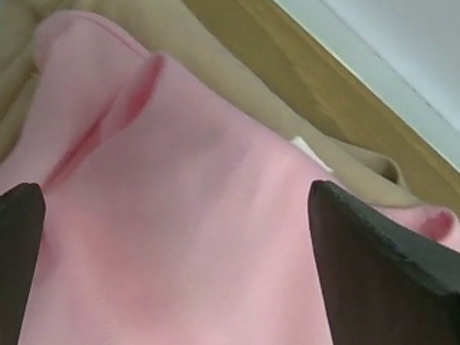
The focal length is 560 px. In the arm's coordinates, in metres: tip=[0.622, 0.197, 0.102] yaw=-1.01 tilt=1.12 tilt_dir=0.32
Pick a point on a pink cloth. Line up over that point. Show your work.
Pink cloth: at (177, 341)
Spot straight below the gripper: (123, 205)
Offset right in the image: about 0.024 m
Offset up in the image: about -0.046 m
Image right, in the arm's axes = (cos(yaw), sin(yaw)) = (cos(-1.01), sin(-1.01)) = (0.532, -0.847)
Image up, in the arm's axes = (-sin(yaw), cos(yaw)) = (0.847, 0.532)
Move = offset right * image right + offset up * image up = 0.024 * (0.532, -0.847) + (-0.046) * (0.847, 0.532) = (-0.026, -0.045) m
New position = tip + move = (0.622, 0.197) + (-0.026, -0.045) = (0.596, 0.152) m
Distance to move = sqrt((-0.026)^2 + (-0.045)^2) = 0.052 m
Lined up before moving (within 0.02 m)? 0.052 >= 0.02, so no
